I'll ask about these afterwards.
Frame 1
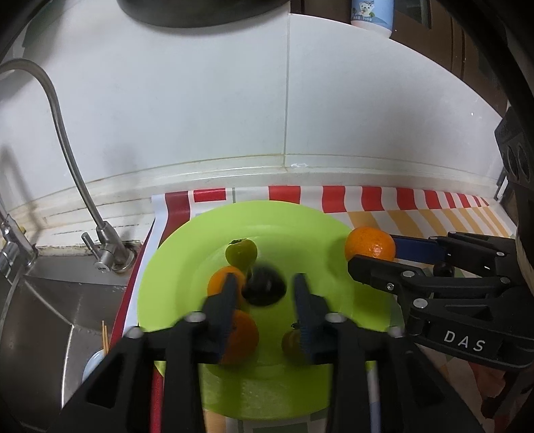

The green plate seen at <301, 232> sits 0.217 m from the camera.
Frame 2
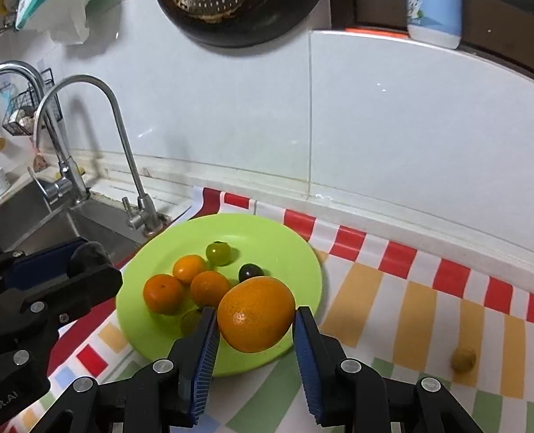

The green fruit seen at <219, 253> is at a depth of 0.295 m.
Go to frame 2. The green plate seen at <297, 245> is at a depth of 0.305 m.
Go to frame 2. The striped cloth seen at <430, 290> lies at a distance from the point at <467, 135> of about 0.173 m.
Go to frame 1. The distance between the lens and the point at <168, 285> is 0.161 m.
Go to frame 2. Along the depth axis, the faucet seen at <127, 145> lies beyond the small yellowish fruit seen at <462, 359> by 0.148 m.
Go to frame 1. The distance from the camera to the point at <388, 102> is 0.216 m.
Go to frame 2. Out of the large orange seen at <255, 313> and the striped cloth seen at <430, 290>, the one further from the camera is the striped cloth.
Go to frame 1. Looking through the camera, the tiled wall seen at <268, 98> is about 0.207 m away.
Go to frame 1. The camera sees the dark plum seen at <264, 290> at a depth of 0.108 m.
